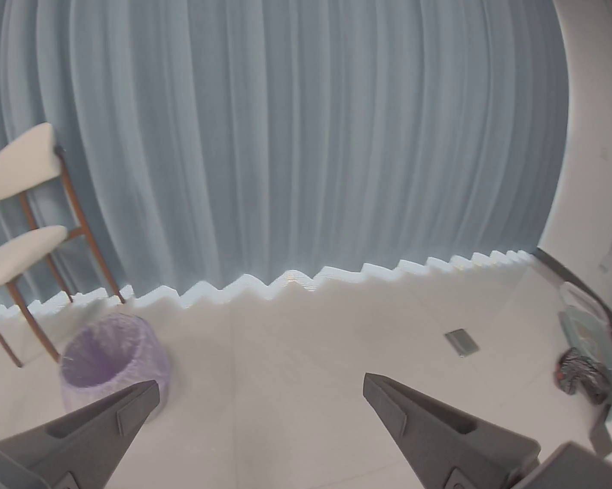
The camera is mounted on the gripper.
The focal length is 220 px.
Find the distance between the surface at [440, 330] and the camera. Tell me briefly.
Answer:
Approximately 74.0cm.
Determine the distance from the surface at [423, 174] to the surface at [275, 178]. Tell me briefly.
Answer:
Roughly 61.8cm in a straight line.
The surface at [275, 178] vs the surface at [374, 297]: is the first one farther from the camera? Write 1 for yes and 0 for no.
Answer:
0
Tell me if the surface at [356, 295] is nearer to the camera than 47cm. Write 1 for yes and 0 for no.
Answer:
0
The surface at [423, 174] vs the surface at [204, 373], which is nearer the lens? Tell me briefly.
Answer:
The surface at [204, 373] is in front.
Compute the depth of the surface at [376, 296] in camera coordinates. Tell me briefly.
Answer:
The camera is 89.5cm from the surface at [376, 296].
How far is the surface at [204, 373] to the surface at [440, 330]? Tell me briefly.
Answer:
Just about 82.5cm.
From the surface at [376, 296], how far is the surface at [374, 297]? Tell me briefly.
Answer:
About 1.1cm.
